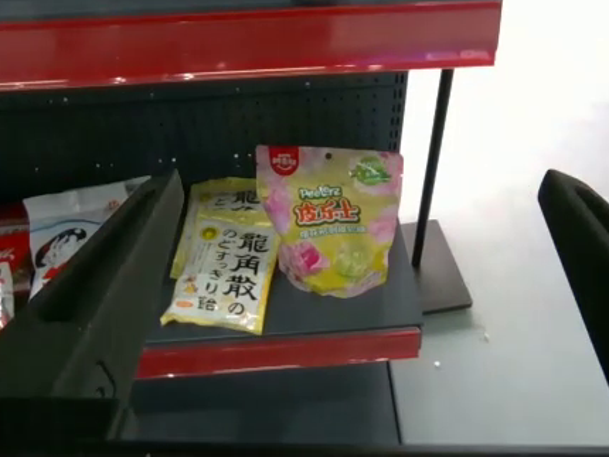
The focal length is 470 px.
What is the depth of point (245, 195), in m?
0.747
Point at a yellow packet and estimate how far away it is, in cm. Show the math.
Pixel: (329, 188)
Edges: (271, 220), (396, 224)
Size in pixels = sqrt((396 - 271)**2 + (224 - 220)**2) = 125 px
Actual size ~ 15.2 cm
Distance = focal length * actual size / size in pixels = 470 * 15.2 / 125 = 57.2 cm
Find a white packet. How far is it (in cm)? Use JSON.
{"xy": [67, 215], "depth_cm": 67.7}
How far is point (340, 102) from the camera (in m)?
0.711
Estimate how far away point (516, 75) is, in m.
1.837
